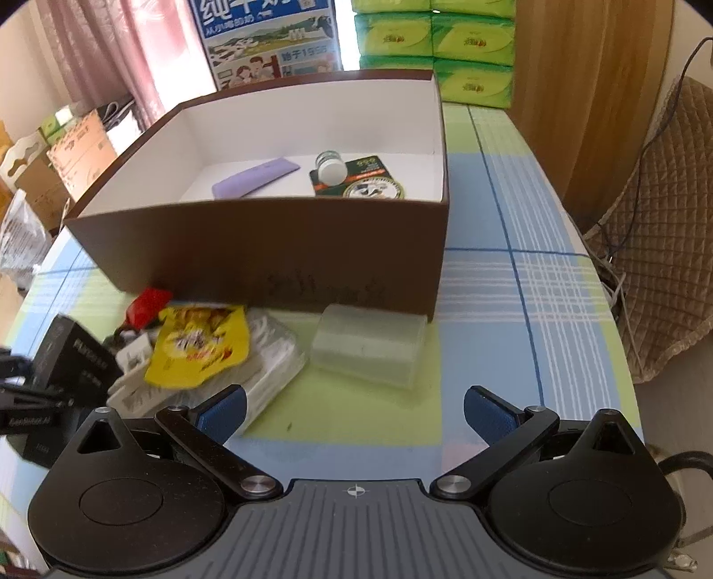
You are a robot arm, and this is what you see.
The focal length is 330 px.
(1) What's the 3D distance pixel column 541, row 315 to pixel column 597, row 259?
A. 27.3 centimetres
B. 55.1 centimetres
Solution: B
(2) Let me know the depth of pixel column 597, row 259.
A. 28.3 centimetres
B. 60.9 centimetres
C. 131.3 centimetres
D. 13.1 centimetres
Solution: B
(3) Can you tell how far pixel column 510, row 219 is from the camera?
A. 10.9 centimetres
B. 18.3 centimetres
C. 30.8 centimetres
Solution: C
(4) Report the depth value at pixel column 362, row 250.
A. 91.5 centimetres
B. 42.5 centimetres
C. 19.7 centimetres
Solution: C
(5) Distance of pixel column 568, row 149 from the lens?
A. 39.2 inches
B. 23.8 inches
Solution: B
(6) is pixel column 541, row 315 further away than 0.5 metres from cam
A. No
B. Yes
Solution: A
